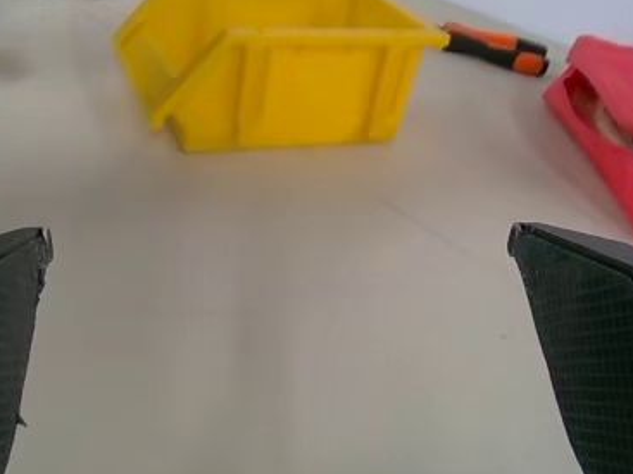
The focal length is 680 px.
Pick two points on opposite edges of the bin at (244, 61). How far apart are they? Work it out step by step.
Real size ~ 19.1 cm
Edge pixels: (123, 61), (418, 61)
Size in the image = 418 - 123 = 295 px
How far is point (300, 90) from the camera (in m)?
0.410
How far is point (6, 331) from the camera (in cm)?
8.4
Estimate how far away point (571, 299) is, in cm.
8.6
